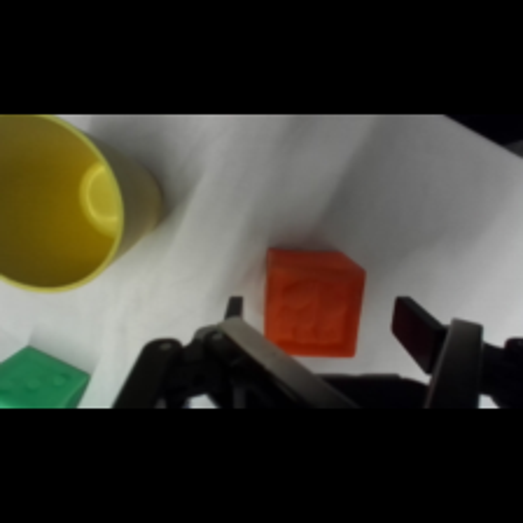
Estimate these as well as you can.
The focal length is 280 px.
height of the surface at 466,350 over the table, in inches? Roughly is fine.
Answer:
The surface at 466,350 is 5in above the table.
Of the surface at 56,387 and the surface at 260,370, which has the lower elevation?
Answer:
Of the surface at 56,387 and the surface at 260,370, the surface at 56,387 is lower.
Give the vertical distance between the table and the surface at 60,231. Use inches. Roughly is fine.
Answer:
The surface at 60,231 is 1in above the table.
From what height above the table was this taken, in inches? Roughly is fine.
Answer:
The lens's height over the table is 8in.
